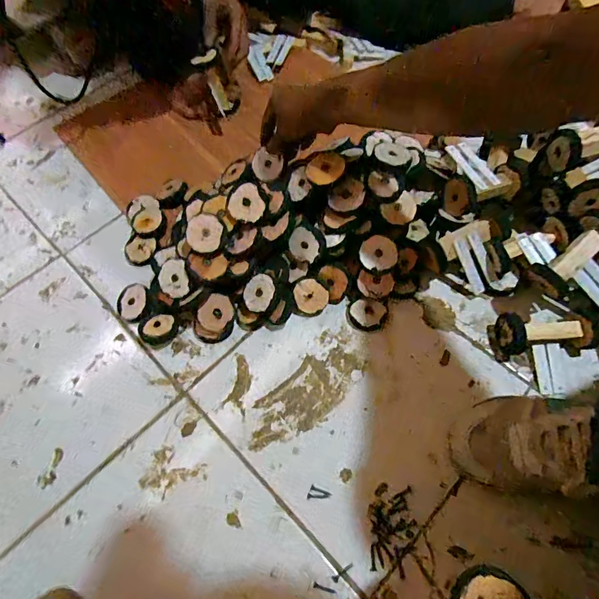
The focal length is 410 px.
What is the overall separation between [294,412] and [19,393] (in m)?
0.350

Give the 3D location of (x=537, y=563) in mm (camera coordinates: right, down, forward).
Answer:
(233, 258, 399)

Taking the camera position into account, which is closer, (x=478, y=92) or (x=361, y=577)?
(x=361, y=577)

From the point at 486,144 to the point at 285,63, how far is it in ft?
1.453

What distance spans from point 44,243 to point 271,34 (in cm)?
58.1

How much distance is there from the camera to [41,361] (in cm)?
53.7

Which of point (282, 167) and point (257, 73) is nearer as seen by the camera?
point (282, 167)

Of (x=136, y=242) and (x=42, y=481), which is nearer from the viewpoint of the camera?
(x=42, y=481)

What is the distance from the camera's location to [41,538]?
1.445 ft

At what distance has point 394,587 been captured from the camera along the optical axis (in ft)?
1.354

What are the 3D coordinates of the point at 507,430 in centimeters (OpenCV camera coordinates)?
(21.8, 13.7, 42.7)

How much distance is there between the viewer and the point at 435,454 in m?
0.462

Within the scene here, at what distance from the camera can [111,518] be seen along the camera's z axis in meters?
0.448

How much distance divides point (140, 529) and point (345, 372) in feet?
0.949

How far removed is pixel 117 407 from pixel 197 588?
22.4cm

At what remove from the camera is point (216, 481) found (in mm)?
466

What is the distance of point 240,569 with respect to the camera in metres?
0.429

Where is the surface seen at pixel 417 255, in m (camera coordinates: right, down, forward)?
(0.153, -0.057, 0.533)

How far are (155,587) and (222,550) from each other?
0.241 feet

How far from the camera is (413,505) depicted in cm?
44.4

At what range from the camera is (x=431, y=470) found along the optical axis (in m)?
0.455

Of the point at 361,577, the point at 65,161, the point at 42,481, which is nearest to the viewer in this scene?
the point at 361,577

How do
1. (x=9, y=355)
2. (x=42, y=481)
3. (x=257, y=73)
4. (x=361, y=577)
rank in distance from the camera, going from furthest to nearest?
(x=257, y=73)
(x=9, y=355)
(x=42, y=481)
(x=361, y=577)
